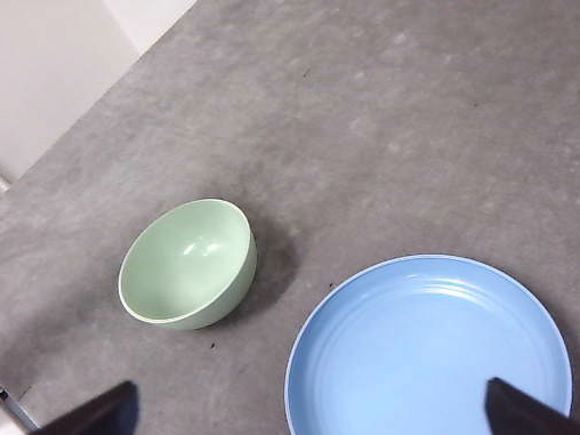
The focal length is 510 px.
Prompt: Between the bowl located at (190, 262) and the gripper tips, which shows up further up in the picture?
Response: the bowl located at (190, 262)

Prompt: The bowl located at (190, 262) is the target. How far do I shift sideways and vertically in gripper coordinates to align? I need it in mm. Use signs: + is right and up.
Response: -128, -114

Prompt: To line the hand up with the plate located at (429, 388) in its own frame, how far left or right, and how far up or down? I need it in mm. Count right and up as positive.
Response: 87, -145

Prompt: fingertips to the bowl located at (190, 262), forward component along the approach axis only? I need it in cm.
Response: 40.6

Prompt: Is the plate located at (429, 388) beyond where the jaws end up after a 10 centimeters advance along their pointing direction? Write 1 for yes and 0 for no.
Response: 1

